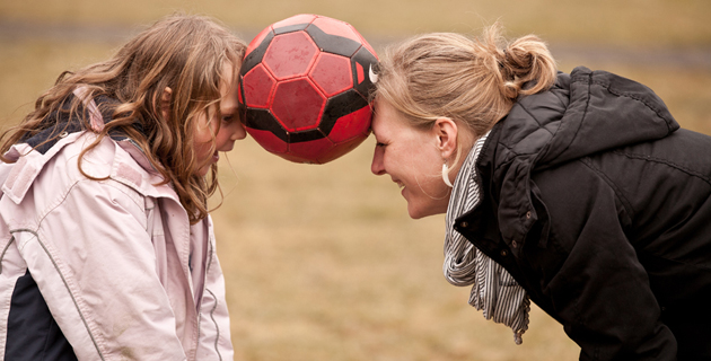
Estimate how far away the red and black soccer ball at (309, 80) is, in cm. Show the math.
Endpoints: (309, 14), (309, 164)
Actual size ≈ 20.1 cm
Size in the image = 164 - 14 = 150 px
Focal length ≈ 2990 px
Distance = focal length × actual size / size in the image = 2990 × 20.1 / 150 = 400.7 cm
